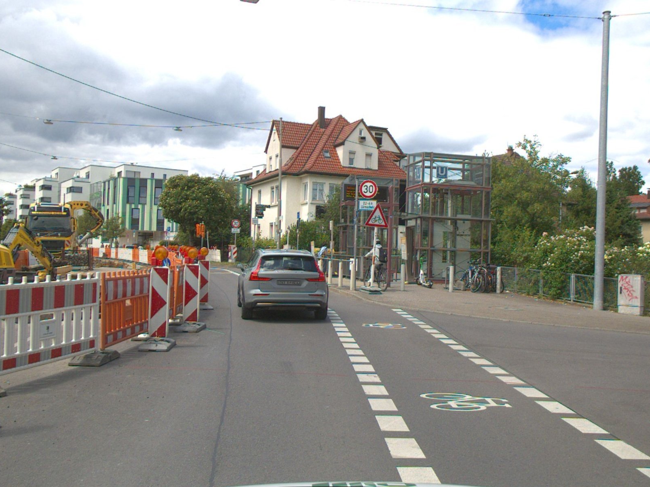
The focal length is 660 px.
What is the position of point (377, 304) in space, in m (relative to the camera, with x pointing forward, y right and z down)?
(18.59, 1.50, 1.64)

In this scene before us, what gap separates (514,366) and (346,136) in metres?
48.6

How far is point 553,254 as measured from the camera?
21.6 m

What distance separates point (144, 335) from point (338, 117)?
170 feet

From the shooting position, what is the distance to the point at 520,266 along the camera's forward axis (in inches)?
901

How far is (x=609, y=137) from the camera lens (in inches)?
767

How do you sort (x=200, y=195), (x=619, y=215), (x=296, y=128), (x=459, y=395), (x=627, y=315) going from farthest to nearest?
(x=619, y=215) → (x=296, y=128) → (x=200, y=195) → (x=627, y=315) → (x=459, y=395)

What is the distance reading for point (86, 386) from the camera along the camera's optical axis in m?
7.35

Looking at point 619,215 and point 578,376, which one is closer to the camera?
point 578,376

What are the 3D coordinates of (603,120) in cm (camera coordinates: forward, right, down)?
(1953, 834, -350)

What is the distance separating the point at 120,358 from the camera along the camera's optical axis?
8707 millimetres

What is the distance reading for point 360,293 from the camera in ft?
68.0

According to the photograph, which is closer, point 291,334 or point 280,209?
point 291,334

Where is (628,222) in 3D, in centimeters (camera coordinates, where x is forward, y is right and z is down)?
(7113, 3306, -216)

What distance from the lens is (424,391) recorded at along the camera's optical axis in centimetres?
711

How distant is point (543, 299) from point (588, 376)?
44.7 feet

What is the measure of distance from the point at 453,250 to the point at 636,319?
1018 centimetres

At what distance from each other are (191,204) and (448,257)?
108ft

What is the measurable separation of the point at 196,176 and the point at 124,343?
49.4m

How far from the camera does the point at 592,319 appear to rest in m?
16.2

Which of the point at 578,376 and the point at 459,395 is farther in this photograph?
the point at 578,376

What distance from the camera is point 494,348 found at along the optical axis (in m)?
10.8

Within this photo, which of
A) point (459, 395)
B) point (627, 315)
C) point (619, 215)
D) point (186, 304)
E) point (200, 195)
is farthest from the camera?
point (619, 215)
